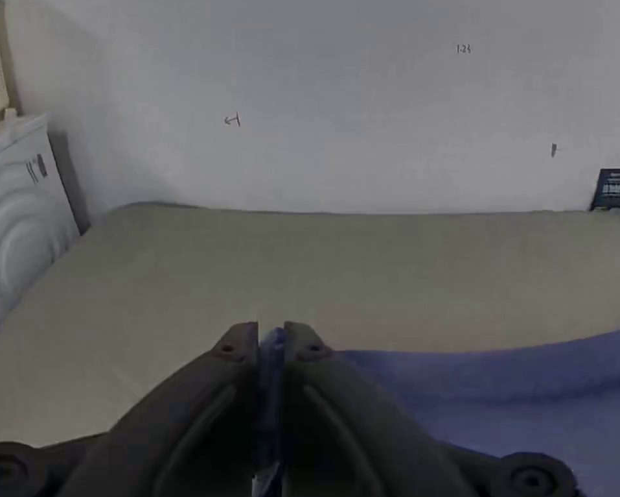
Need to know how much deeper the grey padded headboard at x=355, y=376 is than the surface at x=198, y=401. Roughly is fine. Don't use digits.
not found
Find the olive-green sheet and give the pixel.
x=357, y=267
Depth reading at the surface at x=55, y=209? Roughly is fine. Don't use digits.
ninety-eight centimetres
